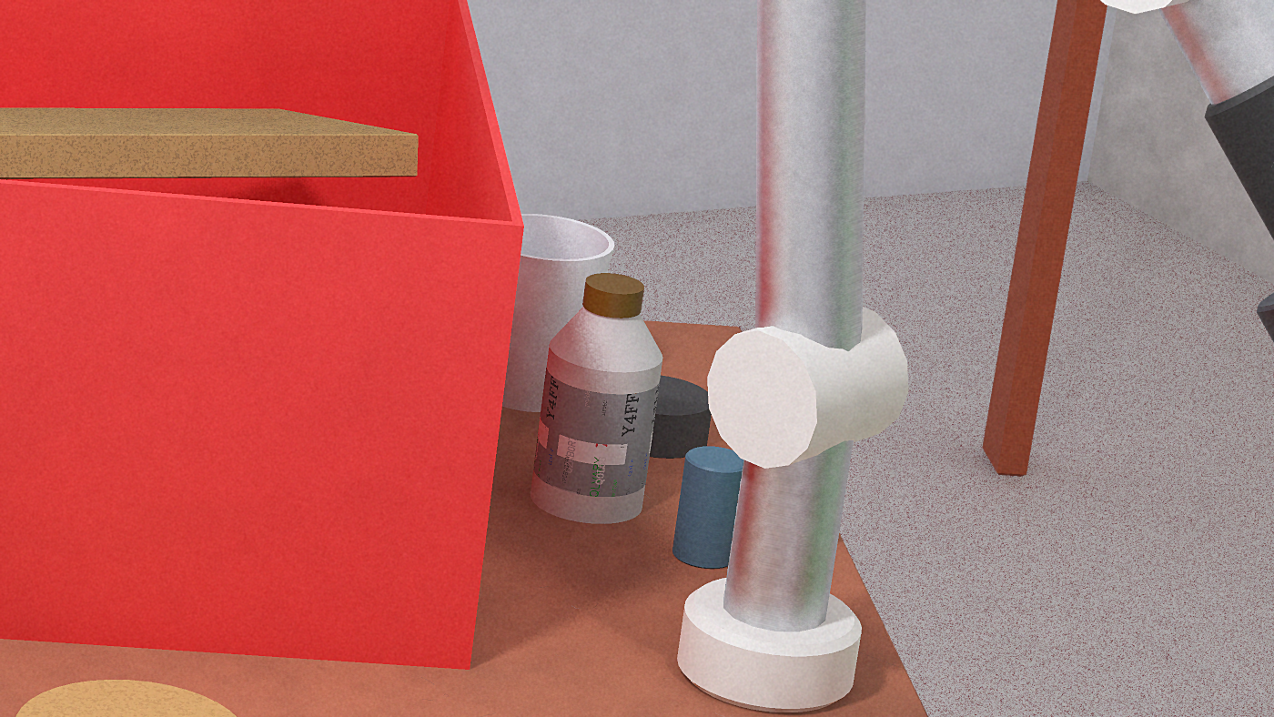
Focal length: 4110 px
<question>Say whether the cylinder located at (707, 507) is located less than 3.9 m from the camera that shot this.
A. Yes B. No</question>
<answer>A</answer>
<question>What's the spatial distance between the spot at pixel (998, 332) and the cylinder located at (707, 507)?
A. 5.29 m B. 1.62 m C. 2.93 m</question>
<answer>C</answer>
<question>Tell me the distance from the camera to the bottle located at (598, 408).
A. 5.75 m B. 2.07 m C. 9.59 m D. 3.45 m</question>
<answer>B</answer>
<question>camera to the spot at pixel (1218, 699) distance pls
A. 4.03 m B. 7.91 m C. 30.52 m D. 15.54 m</question>
<answer>A</answer>
<question>What's the depth of the spot at pixel (647, 213) in this frame?
A. 2.52 m B. 5.19 m</question>
<answer>B</answer>
<question>Is the spot at pixel (520, 320) or is the spot at pixel (722, 663) the farther one from the camera?
A. the spot at pixel (520, 320) B. the spot at pixel (722, 663)</question>
<answer>A</answer>
